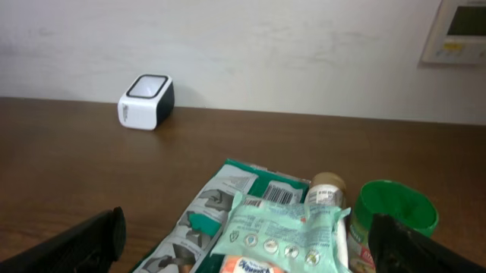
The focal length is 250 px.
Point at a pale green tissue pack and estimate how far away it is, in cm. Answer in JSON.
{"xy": [277, 233], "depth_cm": 22.9}
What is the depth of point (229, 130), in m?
0.53
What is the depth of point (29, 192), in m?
0.35
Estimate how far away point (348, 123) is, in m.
0.58
